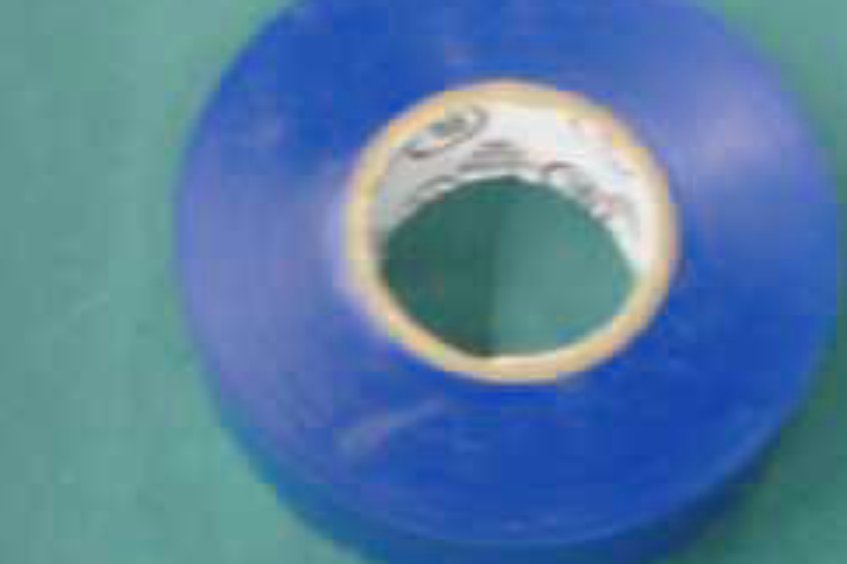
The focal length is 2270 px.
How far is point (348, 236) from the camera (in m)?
0.255
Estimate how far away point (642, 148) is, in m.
0.261
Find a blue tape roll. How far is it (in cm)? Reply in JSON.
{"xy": [456, 64], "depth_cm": 26.2}
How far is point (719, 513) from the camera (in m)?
0.263
